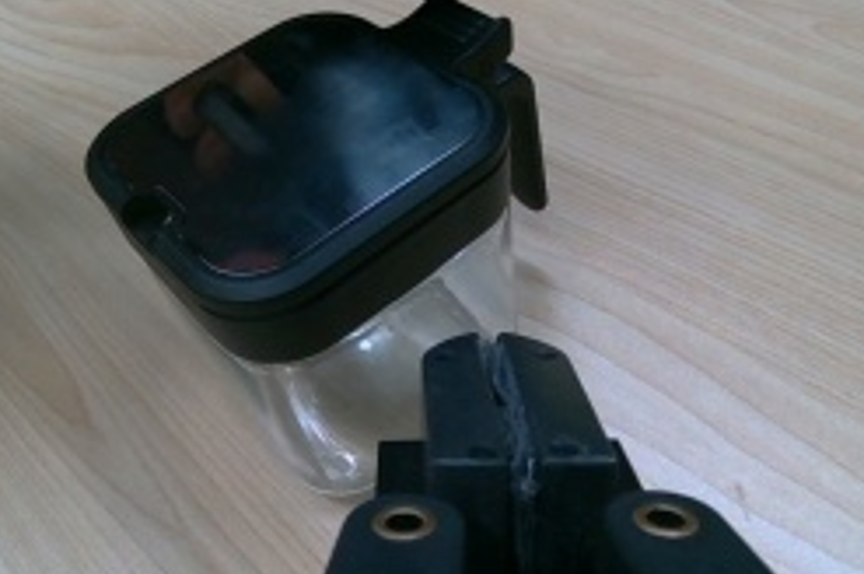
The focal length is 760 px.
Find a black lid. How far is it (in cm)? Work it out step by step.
Location: (299, 180)
Endpoints: (164, 274), (450, 72)
Size in pixels = sqrt((450 - 164)**2 + (274 - 72)**2) = 350 px
Physical size ~ 7.2 cm
Depth = focal length * physical size / size in pixels = 760 * 7.2 / 350 = 15.6 cm
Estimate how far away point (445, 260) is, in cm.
15.2
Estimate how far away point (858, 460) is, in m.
0.19
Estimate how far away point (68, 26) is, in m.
0.38
